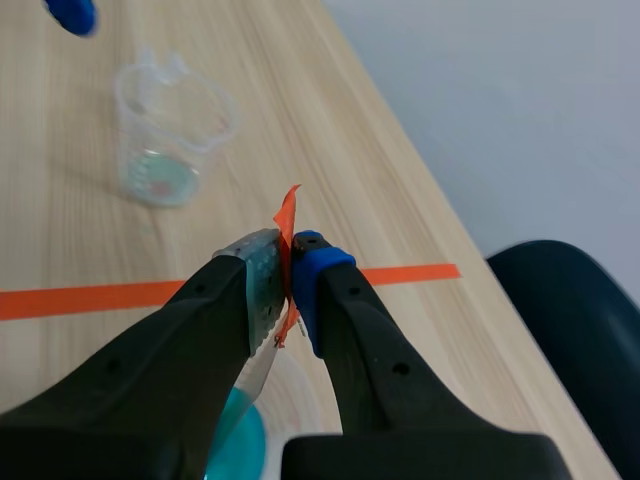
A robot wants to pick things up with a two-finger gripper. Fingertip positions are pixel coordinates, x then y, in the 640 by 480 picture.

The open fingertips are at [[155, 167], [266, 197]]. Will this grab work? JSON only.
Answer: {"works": false, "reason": "slips"}

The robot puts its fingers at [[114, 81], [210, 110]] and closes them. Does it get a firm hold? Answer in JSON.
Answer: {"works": true}

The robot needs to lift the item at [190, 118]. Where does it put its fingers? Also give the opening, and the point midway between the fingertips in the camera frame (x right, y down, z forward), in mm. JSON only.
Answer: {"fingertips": [[114, 120], [213, 175]], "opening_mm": 90, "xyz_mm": [-133, -74, 321]}

